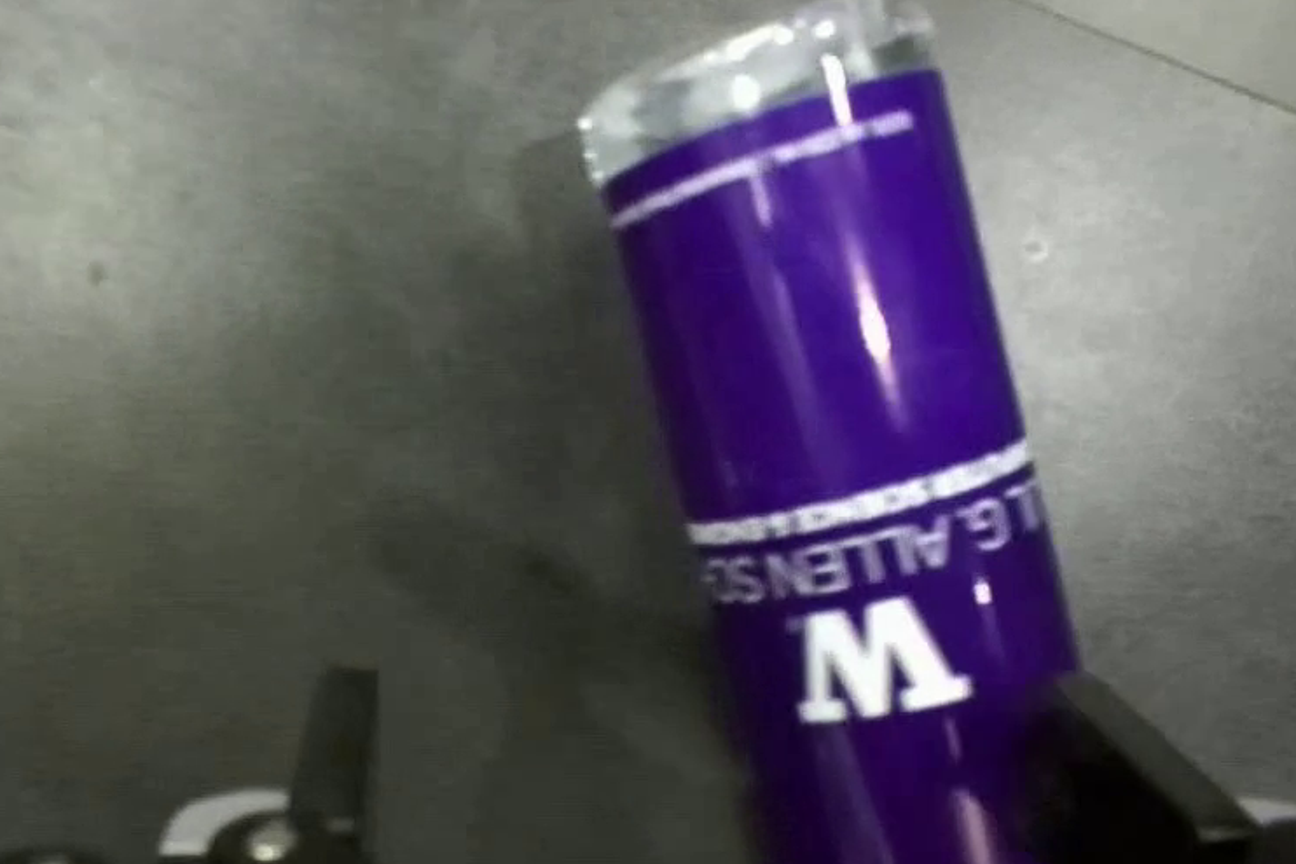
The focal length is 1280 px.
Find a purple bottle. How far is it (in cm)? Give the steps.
Pixel: (849, 395)
Edges: (698, 562), (1038, 480)
Size in pixels = √((1038 − 698)² + (562 − 480)²) = 350 px
Actual size ≈ 4.5 cm
Depth = focal length × actual size ÷ size in pixels = 1280 × 4.5 ÷ 350 = 16.5 cm
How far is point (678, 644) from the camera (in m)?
0.21
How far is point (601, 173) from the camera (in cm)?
17.6
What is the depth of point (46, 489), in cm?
21.4
